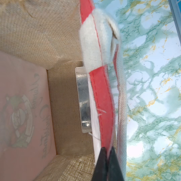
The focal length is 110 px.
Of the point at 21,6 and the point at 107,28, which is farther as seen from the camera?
the point at 21,6

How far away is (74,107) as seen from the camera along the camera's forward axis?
319 millimetres

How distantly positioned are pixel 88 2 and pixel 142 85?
267 millimetres

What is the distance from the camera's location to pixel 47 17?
131mm

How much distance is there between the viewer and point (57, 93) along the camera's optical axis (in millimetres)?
327

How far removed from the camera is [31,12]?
12.1cm

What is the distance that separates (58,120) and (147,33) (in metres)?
0.339

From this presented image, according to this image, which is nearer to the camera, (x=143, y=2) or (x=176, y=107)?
(x=176, y=107)

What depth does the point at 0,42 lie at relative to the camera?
16.6cm

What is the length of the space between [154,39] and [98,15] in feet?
0.965

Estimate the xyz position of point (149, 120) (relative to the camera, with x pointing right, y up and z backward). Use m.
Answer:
(0.161, -0.076, -0.291)

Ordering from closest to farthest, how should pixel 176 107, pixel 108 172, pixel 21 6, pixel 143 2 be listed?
1. pixel 108 172
2. pixel 21 6
3. pixel 176 107
4. pixel 143 2

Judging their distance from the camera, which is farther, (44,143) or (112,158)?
(44,143)

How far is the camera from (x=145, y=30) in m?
0.301

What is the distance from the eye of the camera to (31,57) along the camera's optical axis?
0.238 m

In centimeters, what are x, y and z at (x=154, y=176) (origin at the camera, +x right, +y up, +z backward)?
(17.1, -21.4, -28.4)

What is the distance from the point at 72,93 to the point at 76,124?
0.082 metres

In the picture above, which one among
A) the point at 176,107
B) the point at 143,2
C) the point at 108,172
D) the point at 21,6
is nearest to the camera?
the point at 108,172

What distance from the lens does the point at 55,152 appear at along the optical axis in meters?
0.325

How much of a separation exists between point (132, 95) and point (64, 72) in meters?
0.198

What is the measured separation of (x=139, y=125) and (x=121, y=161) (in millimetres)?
228

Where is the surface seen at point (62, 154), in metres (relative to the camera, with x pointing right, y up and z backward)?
(-0.076, -0.166, -0.322)

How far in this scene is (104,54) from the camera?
0.077m
